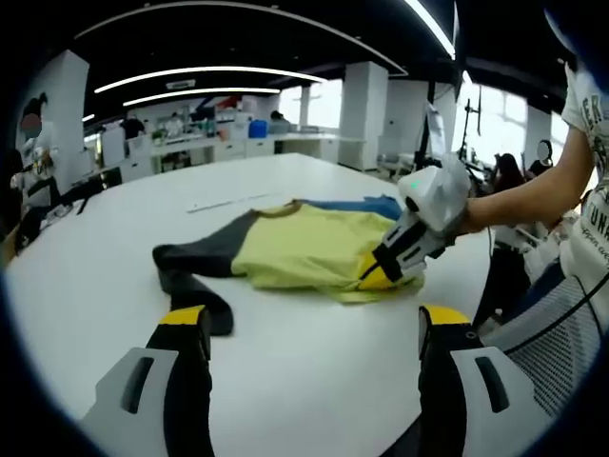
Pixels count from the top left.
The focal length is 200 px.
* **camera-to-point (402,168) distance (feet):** 8.1
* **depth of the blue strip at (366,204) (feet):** 1.8
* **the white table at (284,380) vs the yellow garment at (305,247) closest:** white table
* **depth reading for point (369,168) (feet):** 14.1
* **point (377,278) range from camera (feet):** 0.8
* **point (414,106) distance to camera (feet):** 12.8
